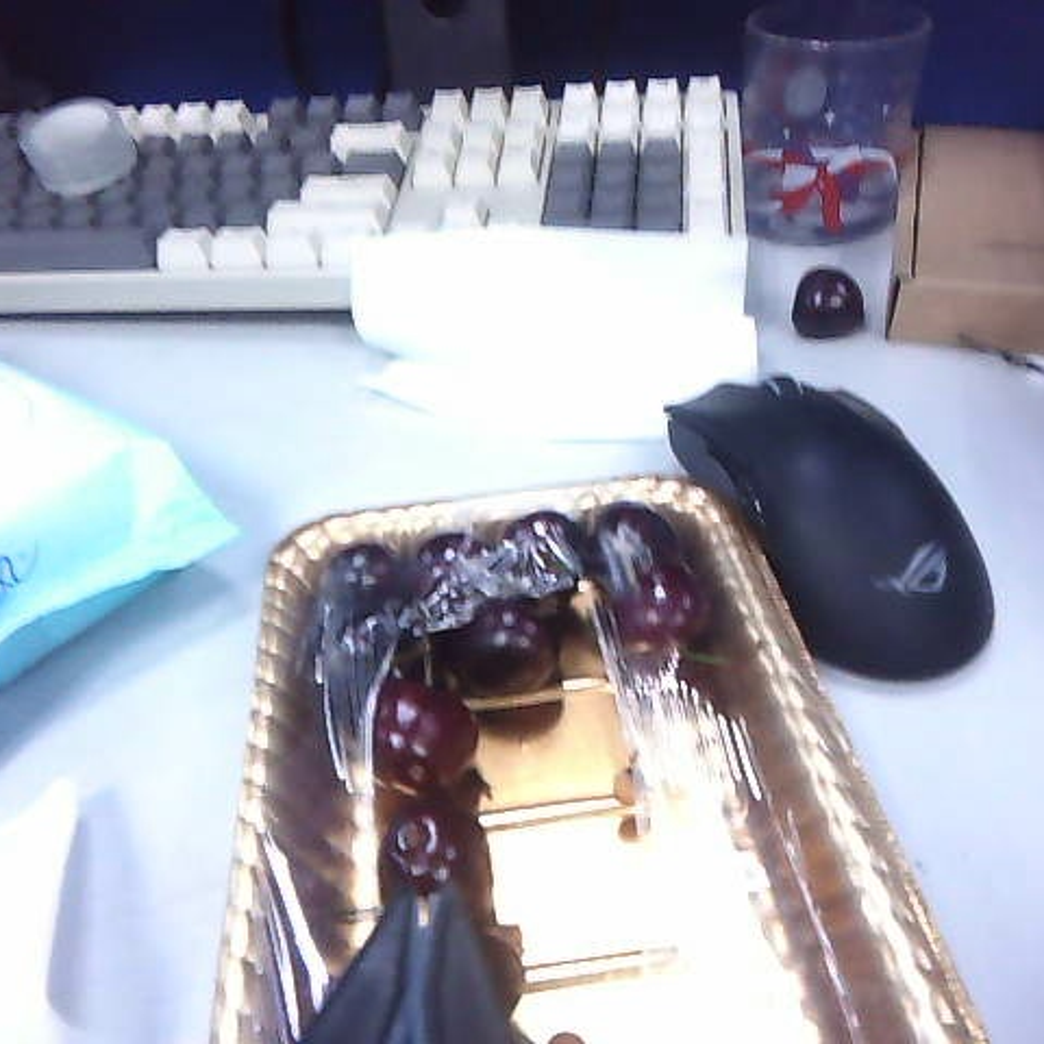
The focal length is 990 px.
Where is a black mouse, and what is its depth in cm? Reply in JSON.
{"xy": [864, 533], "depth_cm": 26.1}
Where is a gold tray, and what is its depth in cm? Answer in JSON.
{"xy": [781, 929], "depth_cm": 20.9}
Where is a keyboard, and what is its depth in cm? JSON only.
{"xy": [240, 212], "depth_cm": 43.0}
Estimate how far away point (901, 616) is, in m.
0.255
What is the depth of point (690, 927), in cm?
21.3
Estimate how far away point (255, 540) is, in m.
0.325
